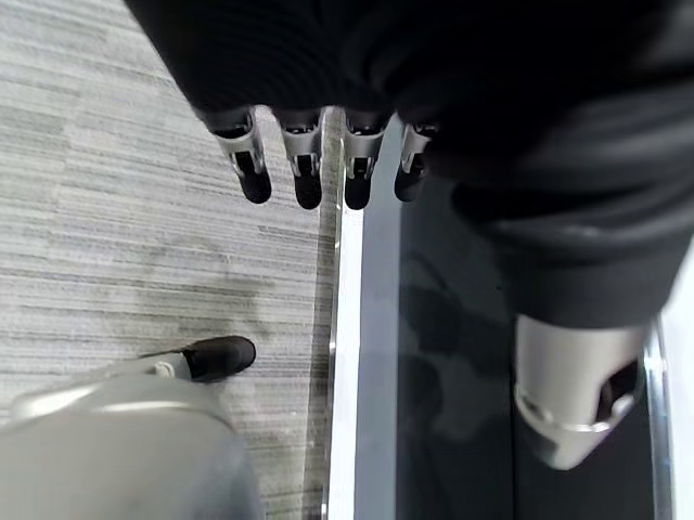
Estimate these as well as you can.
Given the spot at pixel (22, 463) and the spot at pixel (39, 349), return the one closer to the camera. Reply in plain English.
=> Of the spot at pixel (22, 463) and the spot at pixel (39, 349), the lower depth value goes to the spot at pixel (22, 463).
I want to know how far the spot at pixel (39, 349) is from the spot at pixel (105, 270). Answer in cm. Reply in plain English.
=> The vector from the spot at pixel (39, 349) to the spot at pixel (105, 270) has a length of 14.3 cm.
I want to know how far the spot at pixel (325, 94) is from the spot at pixel (149, 260). Answer in cm. Reply in plain English.
=> Measured point to point, the spot at pixel (325, 94) and the spot at pixel (149, 260) are 59.3 cm apart.
camera to the spot at pixel (87, 219) distance pls
Answer in cm. Reply in plain English.
=> The depth at the spot at pixel (87, 219) is 54.0 cm.
